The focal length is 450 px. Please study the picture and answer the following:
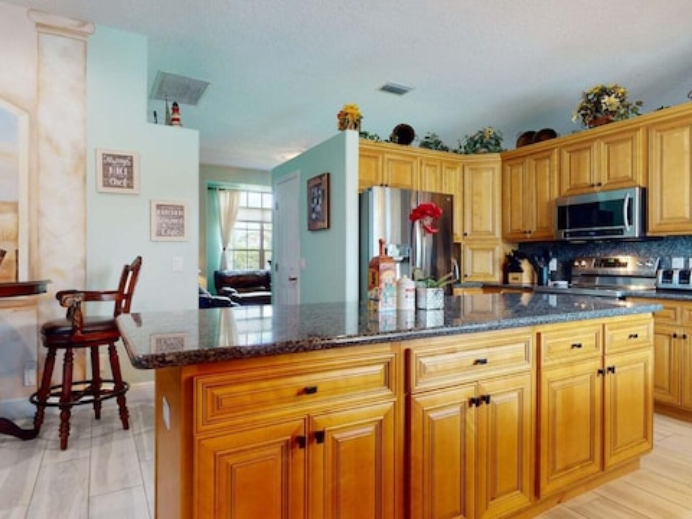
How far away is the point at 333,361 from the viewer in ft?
4.42

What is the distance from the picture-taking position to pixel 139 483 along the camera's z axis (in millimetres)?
2217

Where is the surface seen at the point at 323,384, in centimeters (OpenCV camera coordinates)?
(-6, 37, 133)

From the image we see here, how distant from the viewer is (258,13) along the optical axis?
304cm

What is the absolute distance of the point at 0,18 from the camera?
9.99 feet

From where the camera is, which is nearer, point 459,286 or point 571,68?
point 571,68

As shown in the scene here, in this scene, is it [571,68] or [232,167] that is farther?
[232,167]

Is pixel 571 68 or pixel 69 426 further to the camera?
pixel 571 68

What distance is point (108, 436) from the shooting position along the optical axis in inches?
110

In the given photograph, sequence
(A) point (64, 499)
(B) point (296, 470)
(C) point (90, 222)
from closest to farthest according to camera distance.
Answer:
(B) point (296, 470)
(A) point (64, 499)
(C) point (90, 222)

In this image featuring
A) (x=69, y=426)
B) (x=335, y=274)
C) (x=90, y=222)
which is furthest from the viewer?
(x=335, y=274)

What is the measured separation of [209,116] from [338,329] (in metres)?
4.49

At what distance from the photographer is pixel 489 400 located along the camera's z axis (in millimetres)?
1650

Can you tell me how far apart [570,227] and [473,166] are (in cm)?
121

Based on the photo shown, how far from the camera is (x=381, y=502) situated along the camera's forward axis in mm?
1426

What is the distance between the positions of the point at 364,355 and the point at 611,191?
330cm

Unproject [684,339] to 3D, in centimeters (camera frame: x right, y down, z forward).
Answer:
(229, 54, 299)

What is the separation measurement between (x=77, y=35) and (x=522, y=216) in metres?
4.10

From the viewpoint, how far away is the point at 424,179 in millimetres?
4465

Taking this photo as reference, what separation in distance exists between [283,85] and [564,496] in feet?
12.7

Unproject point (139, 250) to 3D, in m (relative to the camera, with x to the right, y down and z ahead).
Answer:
(-1.57, -0.07, 3.48)

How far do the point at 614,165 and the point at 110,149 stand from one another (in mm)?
4007

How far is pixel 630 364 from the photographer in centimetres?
210
